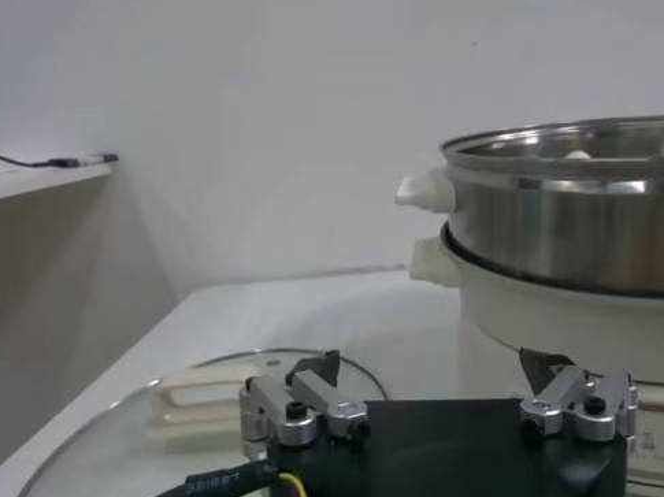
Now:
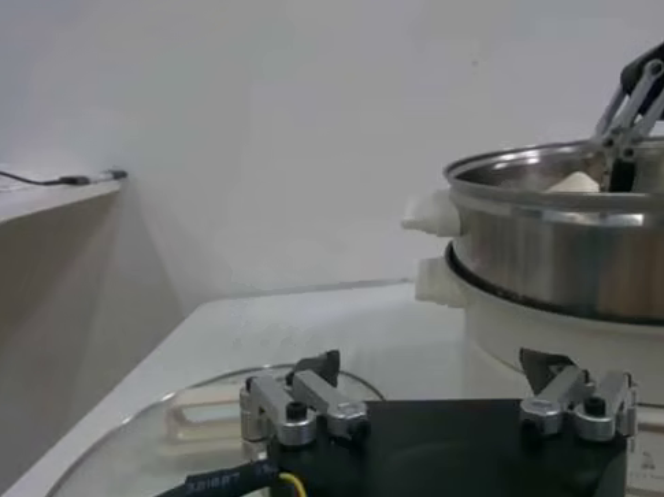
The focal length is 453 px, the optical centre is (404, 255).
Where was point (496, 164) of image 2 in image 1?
[493, 144]
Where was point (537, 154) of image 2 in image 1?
[535, 133]
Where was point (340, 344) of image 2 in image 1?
[335, 330]
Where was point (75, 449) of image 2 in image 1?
[62, 433]
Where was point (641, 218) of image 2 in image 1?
[642, 185]
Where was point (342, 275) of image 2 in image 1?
[338, 262]
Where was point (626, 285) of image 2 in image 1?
[627, 257]
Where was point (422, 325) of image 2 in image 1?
[418, 310]
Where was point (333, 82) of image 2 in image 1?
[328, 64]
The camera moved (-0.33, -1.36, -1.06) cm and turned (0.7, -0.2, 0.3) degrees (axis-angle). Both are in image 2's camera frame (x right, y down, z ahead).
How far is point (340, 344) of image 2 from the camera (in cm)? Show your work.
Same point in image 1: (335, 330)
Lens distortion: small
Corrected for the turn = (335, 330) rotated by (-0.7, 0.2, -0.3) degrees = (337, 336)
Disparity in y = 336 - 344 = -8 px, too small to triangulate
Estimated depth ≈ 58.8 cm
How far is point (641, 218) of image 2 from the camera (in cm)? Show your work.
Same point in image 1: (642, 185)
Lens distortion: small
Corrected for the turn = (642, 185) rotated by (-0.7, 0.2, -0.3) degrees = (643, 189)
Disparity in y = 189 - 218 = -29 px
Pixels from centre = 189 - 255 = -66 px
Depth = (focal length * move down - pixels from centre * move ahead) / disparity = (453 * (-1.36) - (-66) * (-1.06)) / (-29) = (-616.08 - 69.96) / (-29) = -686.04 / (-29) = 23.7 cm
